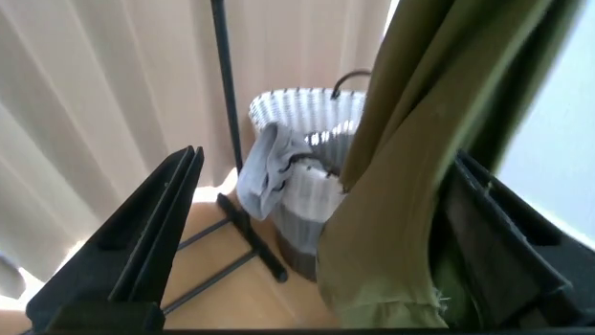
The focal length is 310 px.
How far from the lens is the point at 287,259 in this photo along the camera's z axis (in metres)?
0.939

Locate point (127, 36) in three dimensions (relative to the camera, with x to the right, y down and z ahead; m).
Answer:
(-0.374, -0.287, 0.670)

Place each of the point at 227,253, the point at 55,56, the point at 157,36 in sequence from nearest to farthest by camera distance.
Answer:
the point at 55,56, the point at 157,36, the point at 227,253

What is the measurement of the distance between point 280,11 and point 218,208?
2.172ft

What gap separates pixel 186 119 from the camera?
0.886 metres

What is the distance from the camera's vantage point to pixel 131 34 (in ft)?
2.210

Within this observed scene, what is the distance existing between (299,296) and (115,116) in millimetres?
703

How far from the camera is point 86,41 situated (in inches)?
24.01

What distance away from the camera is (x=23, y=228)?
76.4 cm

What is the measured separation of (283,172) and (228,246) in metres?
0.513

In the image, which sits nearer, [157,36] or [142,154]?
[157,36]

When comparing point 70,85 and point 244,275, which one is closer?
point 70,85

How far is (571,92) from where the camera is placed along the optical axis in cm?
86.6

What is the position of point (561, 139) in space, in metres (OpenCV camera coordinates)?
(0.765, -0.081, 0.910)

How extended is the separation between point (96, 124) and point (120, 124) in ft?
0.166

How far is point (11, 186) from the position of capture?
2.288ft

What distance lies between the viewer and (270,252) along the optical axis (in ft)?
3.145

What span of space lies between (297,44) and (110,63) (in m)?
0.542

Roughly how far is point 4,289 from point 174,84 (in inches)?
28.07

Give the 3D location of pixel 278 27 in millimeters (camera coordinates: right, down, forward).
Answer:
(-57, -411, 906)

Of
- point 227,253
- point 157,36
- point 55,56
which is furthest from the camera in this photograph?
point 227,253

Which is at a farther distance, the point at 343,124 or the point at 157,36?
the point at 343,124

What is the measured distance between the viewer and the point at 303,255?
33.69 inches
